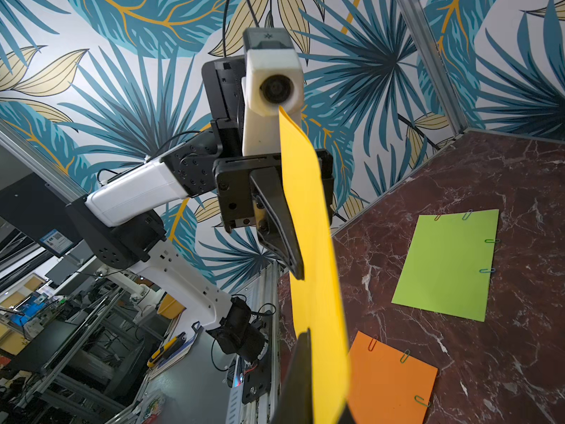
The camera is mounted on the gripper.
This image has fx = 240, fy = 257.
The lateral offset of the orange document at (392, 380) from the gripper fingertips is 123 mm right.
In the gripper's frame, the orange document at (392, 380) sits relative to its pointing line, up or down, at 289 mm down.
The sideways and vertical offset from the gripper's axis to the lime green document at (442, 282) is 229 mm right and 208 mm down.
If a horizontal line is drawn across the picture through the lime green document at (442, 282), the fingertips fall below it.
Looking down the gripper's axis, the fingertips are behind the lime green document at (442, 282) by 259 mm.
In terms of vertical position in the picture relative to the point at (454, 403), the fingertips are further up.
